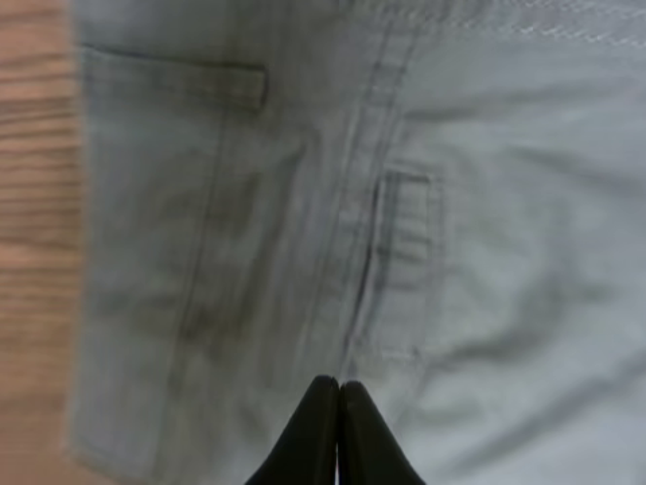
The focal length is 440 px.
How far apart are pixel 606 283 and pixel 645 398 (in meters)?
0.06

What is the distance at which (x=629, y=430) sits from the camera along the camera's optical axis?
0.18 meters

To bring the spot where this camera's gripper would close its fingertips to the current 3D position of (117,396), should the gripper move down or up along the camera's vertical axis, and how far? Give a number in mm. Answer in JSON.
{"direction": "down", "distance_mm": 30}

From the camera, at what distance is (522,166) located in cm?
15.0

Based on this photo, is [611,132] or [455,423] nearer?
[611,132]

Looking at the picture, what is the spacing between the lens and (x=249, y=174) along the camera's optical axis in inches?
5.94

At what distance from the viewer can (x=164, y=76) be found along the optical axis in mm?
139

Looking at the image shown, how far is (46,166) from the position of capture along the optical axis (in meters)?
0.15

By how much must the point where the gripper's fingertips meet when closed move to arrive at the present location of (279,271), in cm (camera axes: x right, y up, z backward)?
(-1.9, 2.3, -6.8)

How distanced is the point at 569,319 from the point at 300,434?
0.14 m

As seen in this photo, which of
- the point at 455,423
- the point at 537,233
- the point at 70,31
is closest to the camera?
the point at 70,31

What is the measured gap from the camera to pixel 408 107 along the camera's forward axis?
14.3 cm

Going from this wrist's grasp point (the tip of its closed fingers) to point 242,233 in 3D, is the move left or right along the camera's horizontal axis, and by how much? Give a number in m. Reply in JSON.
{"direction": "left", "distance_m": 0.032}

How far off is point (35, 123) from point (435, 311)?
153 millimetres

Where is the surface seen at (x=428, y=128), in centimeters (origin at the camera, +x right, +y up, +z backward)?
(3.6, 3.8, -14.6)

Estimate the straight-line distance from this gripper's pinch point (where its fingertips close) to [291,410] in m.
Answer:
0.10

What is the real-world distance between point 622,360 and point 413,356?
0.09 meters

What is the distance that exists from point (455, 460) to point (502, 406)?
0.03 meters

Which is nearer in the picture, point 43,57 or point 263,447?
point 43,57

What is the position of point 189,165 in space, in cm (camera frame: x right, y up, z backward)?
(-4.5, 2.6, -15.0)

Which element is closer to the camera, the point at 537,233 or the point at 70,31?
the point at 70,31

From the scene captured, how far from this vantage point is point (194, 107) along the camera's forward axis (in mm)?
143

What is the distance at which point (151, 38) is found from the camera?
135 mm

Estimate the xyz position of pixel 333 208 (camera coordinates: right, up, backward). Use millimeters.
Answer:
(4, 12, -155)

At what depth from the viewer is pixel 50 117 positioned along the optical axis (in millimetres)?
144

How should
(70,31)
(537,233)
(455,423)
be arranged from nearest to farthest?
(70,31) < (537,233) < (455,423)

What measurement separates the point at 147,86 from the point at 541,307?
0.16m
